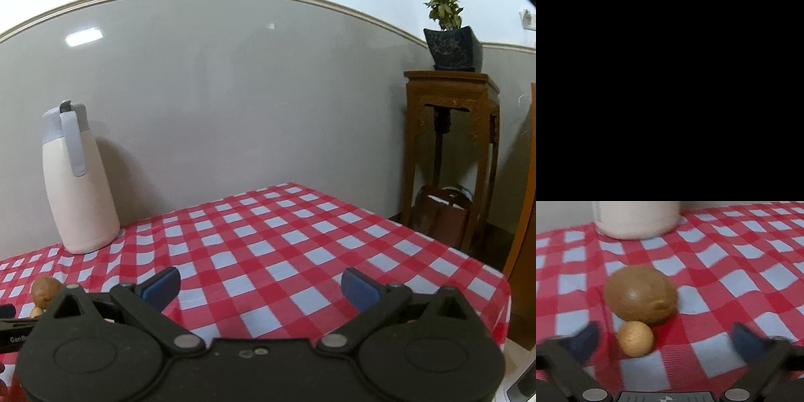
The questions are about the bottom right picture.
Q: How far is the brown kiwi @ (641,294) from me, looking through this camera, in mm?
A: approx. 167 millimeters
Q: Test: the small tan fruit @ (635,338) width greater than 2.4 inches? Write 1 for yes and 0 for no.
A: 0
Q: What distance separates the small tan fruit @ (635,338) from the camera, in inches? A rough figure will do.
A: approx. 6 inches
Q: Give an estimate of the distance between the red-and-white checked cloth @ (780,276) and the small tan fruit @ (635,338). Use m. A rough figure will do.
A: approx. 0.17 meters
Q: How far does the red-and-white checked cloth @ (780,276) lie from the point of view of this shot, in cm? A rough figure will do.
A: approx. 24 centimeters
